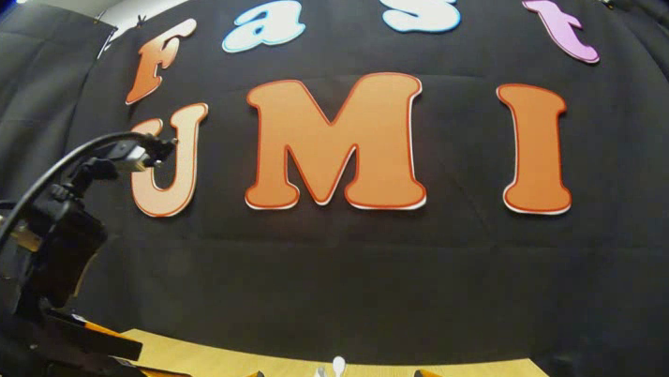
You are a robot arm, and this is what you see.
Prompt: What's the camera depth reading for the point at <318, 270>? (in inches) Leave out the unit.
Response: 22.1

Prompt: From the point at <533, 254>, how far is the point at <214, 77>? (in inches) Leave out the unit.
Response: 32.2

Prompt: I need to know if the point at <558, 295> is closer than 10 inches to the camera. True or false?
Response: False.

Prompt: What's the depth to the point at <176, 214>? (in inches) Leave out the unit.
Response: 24.8

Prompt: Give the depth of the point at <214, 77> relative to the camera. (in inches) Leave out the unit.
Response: 25.3

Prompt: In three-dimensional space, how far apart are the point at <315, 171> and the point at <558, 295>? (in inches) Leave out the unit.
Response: 22.8

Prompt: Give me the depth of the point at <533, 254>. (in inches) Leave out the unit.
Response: 18.8

